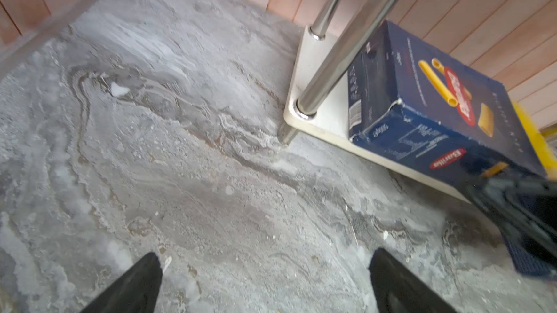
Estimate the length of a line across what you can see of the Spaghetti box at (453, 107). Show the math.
Real size ≈ 15.5 cm
Edges: (418, 171), (475, 70)
Size in the image = √((475 − 418)² + (171 − 70)²) = 116 px
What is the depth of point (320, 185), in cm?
29.2
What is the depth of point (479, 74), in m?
0.292
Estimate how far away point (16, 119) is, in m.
0.217
